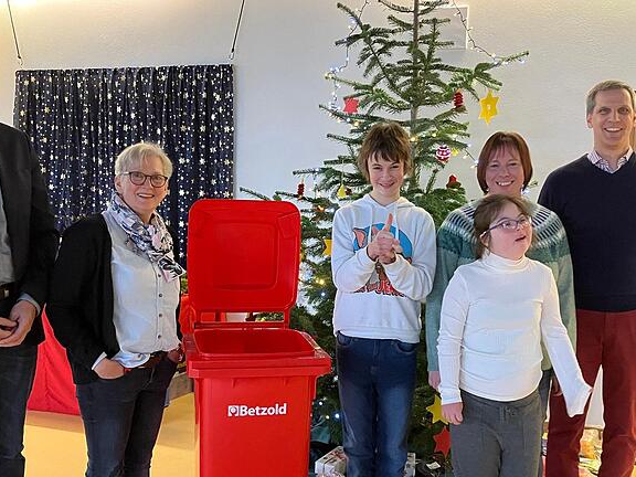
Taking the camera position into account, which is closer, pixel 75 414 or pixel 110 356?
pixel 110 356

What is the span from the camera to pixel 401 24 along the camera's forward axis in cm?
310

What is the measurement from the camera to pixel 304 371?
2.09 m

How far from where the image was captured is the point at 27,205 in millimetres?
2047

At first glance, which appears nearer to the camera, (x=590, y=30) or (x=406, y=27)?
(x=406, y=27)

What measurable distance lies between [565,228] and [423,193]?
0.74m

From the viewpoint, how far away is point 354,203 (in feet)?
7.57

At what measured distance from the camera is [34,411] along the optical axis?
414cm

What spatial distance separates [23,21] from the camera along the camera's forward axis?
525cm

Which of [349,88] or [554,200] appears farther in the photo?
[349,88]

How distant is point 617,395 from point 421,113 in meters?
2.19

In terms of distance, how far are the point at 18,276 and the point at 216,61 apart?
3155 mm

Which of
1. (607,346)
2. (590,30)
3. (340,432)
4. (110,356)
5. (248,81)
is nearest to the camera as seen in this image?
(110,356)

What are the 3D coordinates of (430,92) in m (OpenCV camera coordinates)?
(0.52, -0.68, 3.11)

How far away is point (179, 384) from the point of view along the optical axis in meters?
4.48

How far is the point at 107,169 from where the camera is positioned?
5.04m

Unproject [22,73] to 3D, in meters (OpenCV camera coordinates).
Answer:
(-2.35, -1.31, 5.16)

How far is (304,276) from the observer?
375 cm

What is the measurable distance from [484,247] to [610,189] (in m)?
0.68

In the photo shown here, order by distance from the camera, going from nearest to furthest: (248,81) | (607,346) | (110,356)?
(110,356) < (607,346) < (248,81)

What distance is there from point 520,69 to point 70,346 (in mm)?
3251

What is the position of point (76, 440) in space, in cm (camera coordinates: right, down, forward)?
(-137, 115, 371)

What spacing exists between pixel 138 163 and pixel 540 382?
4.90 feet
